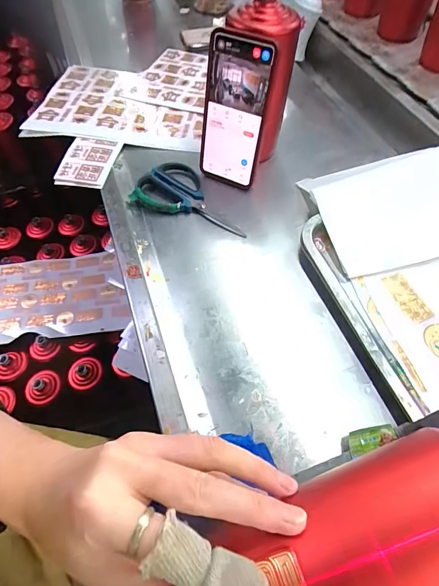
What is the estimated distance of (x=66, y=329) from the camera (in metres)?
0.822

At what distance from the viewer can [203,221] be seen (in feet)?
1.490

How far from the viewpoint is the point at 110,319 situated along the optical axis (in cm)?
82.4

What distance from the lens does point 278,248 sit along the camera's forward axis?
421 millimetres

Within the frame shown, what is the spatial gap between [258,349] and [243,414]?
66mm

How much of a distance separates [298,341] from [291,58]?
1.098ft

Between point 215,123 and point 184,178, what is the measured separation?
0.079m

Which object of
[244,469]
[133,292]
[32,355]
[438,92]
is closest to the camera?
[244,469]

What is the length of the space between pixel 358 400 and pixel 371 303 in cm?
11.1

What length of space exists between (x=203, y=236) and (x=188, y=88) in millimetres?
360

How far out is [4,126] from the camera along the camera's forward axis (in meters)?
0.934

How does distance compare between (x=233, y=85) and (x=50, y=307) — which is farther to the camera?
(x=50, y=307)

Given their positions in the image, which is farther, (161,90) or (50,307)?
(50,307)

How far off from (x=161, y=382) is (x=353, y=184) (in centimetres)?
33.3

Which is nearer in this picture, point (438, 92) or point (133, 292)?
point (133, 292)

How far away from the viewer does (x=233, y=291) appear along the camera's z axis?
39.0 cm

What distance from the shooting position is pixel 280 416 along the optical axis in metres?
0.321

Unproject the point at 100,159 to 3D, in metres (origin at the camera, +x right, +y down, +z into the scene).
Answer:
(-0.170, -0.191, 0.506)

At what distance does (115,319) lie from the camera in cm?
82.1

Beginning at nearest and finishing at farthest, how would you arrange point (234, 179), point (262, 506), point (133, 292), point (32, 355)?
point (262, 506) < point (133, 292) < point (234, 179) < point (32, 355)

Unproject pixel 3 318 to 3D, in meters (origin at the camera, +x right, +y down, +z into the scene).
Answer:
(-0.513, 0.060, 0.839)

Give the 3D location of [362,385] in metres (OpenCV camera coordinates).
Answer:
(0.137, 0.088, 0.338)

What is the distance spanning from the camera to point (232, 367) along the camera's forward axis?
1.138ft
